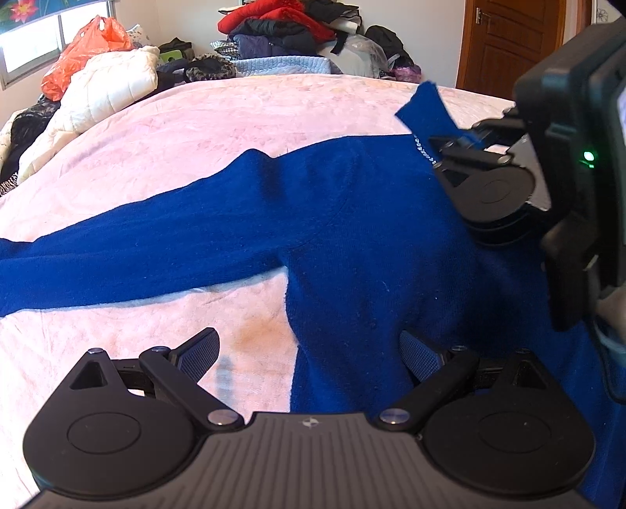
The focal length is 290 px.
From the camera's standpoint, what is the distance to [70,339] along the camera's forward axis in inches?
6.12

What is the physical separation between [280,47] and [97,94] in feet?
3.907

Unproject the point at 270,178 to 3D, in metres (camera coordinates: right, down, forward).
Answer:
(-0.036, -0.075, 0.262)

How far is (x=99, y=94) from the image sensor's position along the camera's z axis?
49.6 cm

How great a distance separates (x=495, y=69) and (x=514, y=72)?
0.185m

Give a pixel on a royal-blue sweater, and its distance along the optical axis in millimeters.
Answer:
(352,234), 214 millimeters

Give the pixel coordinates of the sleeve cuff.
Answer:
[424, 111]

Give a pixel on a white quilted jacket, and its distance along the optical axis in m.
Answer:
(105, 90), 0.500 m

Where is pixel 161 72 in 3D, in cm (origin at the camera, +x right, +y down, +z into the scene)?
(-42.7, -54.2, 63.8)

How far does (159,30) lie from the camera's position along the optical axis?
1.812 metres

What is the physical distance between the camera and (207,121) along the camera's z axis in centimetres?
39.8

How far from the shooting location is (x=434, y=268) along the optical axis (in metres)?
0.189

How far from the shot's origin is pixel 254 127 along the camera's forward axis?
0.367 meters

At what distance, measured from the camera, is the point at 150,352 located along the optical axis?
87mm

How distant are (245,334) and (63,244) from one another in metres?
0.224

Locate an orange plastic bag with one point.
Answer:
[86, 47]

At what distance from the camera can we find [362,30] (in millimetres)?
1656

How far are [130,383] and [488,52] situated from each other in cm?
260.1

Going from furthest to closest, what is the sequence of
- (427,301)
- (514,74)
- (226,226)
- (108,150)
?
(514,74) > (108,150) > (226,226) > (427,301)

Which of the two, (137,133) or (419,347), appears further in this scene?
(137,133)

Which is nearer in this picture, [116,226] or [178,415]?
[178,415]

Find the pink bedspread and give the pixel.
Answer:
[243, 117]
